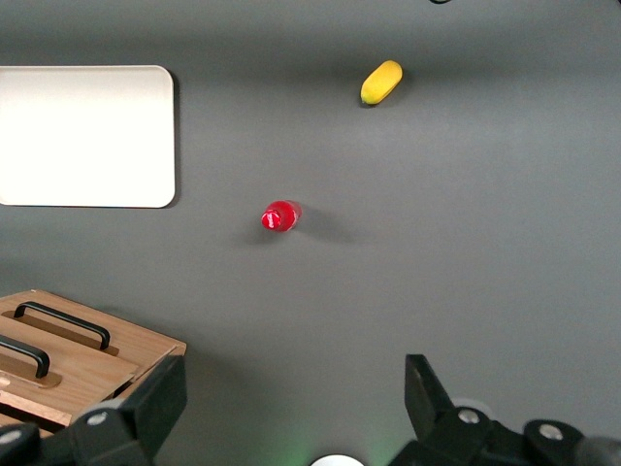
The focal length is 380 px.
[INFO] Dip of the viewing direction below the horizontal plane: 83 deg
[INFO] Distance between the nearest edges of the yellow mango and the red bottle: 21.7 centimeters
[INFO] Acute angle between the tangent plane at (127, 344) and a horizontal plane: 88 deg
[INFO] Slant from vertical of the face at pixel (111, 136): 89 deg
